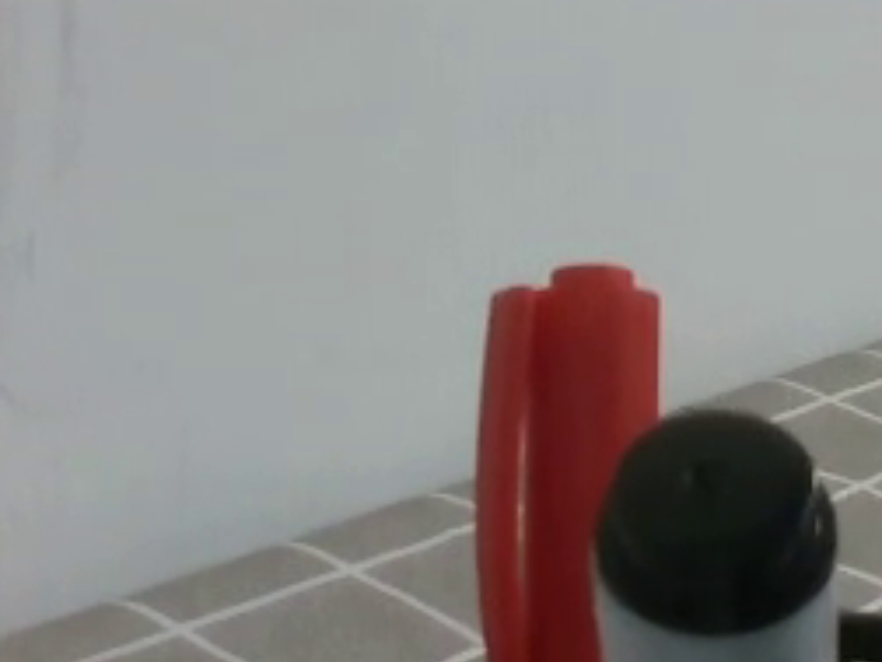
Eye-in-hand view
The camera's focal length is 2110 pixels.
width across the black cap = 0.6 inches.
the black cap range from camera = 5.1 inches.
